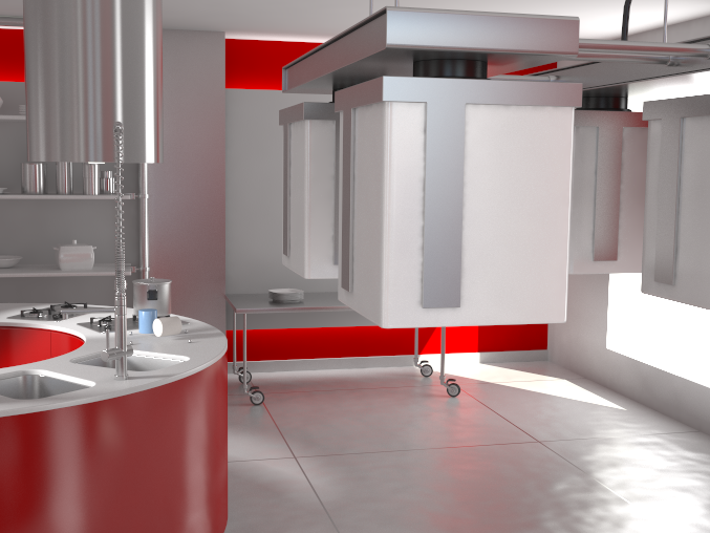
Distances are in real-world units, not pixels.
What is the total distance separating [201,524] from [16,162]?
3.82 meters

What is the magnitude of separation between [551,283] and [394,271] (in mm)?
84

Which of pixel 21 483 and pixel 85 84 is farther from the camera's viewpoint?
pixel 85 84

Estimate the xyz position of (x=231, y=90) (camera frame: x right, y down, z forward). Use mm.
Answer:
(-911, -1293, 6843)

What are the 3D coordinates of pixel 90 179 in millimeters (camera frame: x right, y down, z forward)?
(-1756, -575, 6179)

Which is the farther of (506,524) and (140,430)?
(506,524)

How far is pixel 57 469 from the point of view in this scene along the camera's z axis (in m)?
3.03

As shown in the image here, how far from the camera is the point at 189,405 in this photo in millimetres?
3505

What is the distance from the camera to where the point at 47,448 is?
118 inches

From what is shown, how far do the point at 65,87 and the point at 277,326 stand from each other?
3258 mm

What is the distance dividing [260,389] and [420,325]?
649cm

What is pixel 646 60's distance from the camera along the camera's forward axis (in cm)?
55

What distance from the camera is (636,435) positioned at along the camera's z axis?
579 cm

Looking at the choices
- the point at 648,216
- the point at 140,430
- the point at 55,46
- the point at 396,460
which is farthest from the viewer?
the point at 396,460

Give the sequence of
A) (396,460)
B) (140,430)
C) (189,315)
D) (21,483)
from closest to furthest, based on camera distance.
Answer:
(21,483), (140,430), (396,460), (189,315)

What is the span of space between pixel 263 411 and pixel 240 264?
1.27 m

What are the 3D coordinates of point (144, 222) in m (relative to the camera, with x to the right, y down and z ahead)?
(-1.46, -0.30, 6.46)

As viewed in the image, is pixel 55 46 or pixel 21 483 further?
pixel 55 46

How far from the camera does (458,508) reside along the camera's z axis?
453cm

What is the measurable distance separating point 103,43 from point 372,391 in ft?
11.5

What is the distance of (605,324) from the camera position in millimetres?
7040

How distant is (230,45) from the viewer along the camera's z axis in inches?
280

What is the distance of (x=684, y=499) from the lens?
4681mm
